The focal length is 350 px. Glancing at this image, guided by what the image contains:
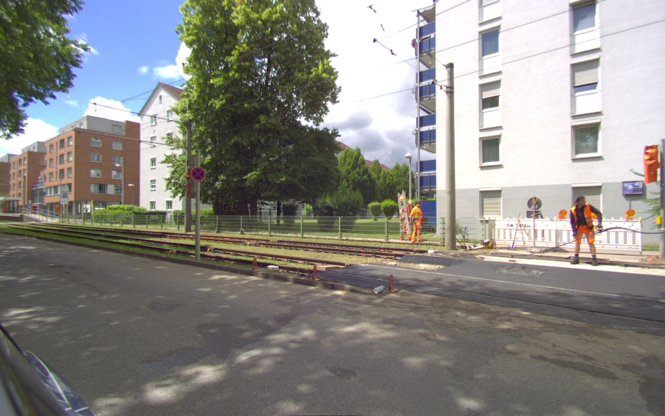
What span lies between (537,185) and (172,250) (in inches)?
648

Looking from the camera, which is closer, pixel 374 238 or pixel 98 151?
pixel 374 238

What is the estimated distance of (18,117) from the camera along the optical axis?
1185 inches

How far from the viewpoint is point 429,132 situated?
839 inches

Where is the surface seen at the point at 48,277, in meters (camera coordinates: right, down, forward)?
(-6.12, 1.50, 7.59)

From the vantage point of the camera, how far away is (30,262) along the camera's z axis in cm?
972

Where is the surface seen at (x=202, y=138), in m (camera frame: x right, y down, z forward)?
(-9.33, -4.95, 25.74)

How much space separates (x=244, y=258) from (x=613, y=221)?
38.2 feet

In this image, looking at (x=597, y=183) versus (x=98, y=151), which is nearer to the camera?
(x=597, y=183)

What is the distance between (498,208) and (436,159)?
15.8 feet

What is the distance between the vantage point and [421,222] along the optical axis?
46.5 ft

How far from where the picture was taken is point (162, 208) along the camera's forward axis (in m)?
43.6

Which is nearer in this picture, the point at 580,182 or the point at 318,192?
the point at 580,182

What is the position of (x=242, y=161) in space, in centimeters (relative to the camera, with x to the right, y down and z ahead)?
(-585, -306, 2399)

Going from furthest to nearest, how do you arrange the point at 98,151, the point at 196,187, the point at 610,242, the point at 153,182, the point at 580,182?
1. the point at 98,151
2. the point at 153,182
3. the point at 196,187
4. the point at 580,182
5. the point at 610,242

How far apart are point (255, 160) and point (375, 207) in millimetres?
17986

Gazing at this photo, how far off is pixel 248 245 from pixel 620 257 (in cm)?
1331

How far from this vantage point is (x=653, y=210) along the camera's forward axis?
12438mm

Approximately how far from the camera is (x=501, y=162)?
17.7 meters

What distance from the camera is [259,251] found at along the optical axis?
13697 millimetres

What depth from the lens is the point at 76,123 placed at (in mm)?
66813

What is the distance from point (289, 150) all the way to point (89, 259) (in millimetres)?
14808

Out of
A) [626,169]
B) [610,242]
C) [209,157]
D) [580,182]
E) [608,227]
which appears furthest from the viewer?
[209,157]
